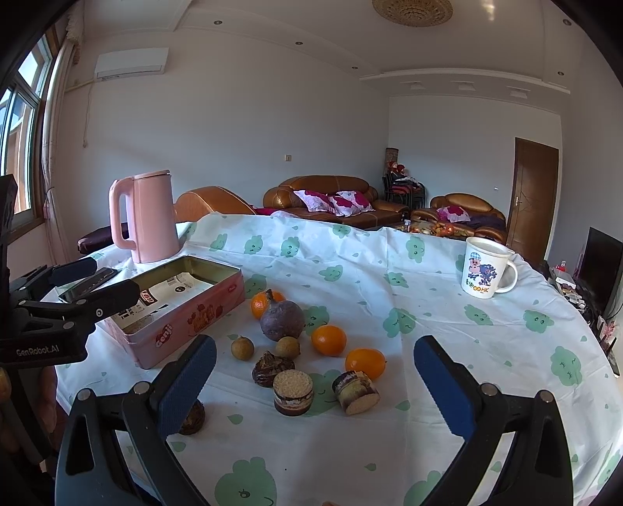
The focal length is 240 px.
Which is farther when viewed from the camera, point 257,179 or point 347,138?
point 347,138

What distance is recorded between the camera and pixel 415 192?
3858 millimetres

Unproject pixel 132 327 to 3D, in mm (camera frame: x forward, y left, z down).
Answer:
(256, 256, 83)

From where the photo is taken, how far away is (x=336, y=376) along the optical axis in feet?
0.737

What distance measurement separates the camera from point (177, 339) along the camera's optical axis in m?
0.241

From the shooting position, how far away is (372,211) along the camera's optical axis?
3292 millimetres

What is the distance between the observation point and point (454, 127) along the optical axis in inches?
127.16

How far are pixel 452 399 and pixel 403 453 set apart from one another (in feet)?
0.415

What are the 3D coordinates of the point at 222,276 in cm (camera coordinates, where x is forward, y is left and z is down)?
(37.9, 15.3, 1.4)

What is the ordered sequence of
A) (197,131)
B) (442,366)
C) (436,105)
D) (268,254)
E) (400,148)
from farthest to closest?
(400,148), (436,105), (197,131), (268,254), (442,366)

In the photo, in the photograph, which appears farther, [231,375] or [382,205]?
[382,205]

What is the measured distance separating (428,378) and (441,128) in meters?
4.849

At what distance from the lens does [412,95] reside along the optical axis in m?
3.548

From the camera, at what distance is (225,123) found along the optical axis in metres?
2.217

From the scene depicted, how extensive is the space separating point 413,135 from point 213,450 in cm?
506.8

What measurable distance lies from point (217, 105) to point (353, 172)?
253.7 cm

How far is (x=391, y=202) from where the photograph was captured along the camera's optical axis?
3.685 m
